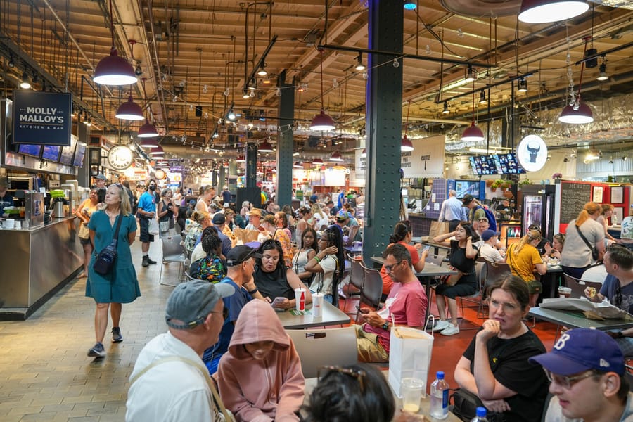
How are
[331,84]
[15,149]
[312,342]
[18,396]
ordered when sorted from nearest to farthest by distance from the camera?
1. [312,342]
2. [18,396]
3. [15,149]
4. [331,84]

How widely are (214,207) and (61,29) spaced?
16.6 ft

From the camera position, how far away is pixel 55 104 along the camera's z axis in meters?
8.59

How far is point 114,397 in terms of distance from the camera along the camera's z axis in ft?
13.9

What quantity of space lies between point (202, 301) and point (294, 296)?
273 centimetres

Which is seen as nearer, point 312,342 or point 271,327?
point 271,327

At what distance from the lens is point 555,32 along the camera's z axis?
9.82m

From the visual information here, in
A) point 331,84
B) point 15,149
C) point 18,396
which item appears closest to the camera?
point 18,396

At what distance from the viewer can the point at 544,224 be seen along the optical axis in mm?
12352

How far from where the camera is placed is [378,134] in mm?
7820

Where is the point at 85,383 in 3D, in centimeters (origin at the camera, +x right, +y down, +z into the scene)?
(-217, 162, 450)

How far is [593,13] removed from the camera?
8.10 metres

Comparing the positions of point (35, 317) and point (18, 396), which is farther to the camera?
point (35, 317)

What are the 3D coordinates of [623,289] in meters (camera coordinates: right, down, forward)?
(2.85, 0.73, 4.45)

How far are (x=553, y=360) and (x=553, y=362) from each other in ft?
0.03

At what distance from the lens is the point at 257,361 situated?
8.07 feet

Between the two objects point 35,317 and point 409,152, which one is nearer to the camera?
point 35,317

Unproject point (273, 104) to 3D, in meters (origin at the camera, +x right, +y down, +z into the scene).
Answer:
(-1.68, -4.14, 18.61)

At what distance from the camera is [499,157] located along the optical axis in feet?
50.1

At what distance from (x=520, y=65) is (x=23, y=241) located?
10.9 metres

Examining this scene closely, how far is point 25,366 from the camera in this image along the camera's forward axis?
4.91 m

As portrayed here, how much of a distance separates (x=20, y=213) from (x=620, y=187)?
14218mm

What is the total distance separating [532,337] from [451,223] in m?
9.45
